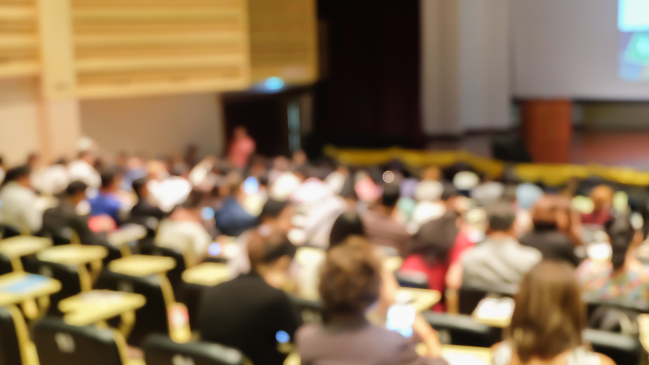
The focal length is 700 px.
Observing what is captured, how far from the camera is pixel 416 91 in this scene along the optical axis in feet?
45.4

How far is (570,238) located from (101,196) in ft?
14.1

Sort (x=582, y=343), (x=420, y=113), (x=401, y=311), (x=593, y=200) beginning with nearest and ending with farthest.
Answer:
(x=582, y=343) < (x=401, y=311) < (x=593, y=200) < (x=420, y=113)

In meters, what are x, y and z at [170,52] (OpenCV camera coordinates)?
(-2.51, -2.11, 11.32)

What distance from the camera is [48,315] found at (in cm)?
445

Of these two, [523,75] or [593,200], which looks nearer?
[593,200]

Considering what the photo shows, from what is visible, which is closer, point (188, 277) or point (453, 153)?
point (188, 277)

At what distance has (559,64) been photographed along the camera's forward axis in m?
14.2

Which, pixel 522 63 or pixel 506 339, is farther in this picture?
pixel 522 63

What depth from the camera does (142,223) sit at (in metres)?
5.94

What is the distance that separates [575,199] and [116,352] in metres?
5.98

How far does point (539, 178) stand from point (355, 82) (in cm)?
542

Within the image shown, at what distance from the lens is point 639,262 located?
13.2 feet

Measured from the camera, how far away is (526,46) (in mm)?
14766

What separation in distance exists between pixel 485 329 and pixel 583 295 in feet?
3.04

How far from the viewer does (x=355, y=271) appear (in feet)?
8.43

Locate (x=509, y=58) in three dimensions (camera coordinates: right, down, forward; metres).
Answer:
(4.09, -2.73, 15.35)

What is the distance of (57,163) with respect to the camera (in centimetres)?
858

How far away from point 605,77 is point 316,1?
598cm

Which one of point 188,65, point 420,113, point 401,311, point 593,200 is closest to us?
point 401,311

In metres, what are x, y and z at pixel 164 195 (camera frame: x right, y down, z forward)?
(-1.68, 0.13, 7.32)

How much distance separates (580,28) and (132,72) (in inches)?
337

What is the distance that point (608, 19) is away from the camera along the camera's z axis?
13.2 metres
